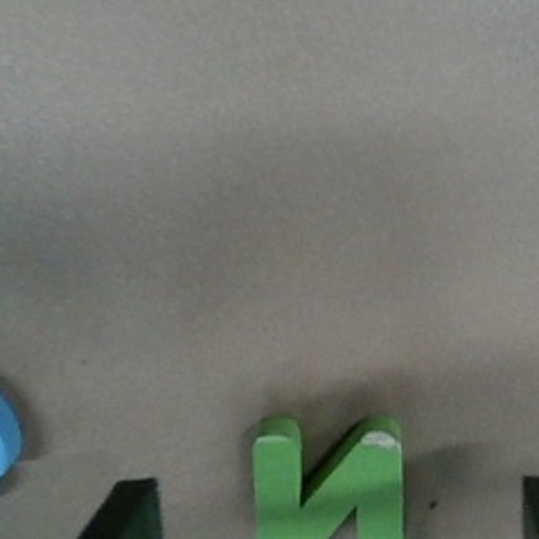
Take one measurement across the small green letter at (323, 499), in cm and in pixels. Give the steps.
True span ≈ 2.9 cm
Opposite edges: (255, 499), (402, 499)
Span in pixels = 402 - 255 = 147 px
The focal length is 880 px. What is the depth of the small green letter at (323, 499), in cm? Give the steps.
Distance from the camera = focal length × true span / span in pixels = 880 × 2.9 / 147 = 17.4 cm
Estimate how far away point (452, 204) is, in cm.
17.1
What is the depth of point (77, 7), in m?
0.166
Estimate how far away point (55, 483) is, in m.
0.182
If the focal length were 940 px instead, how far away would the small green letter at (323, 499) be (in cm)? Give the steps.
Distance from the camera = focal length × true span / span in pixels = 940 × 2.9 / 147 = 18.5 cm
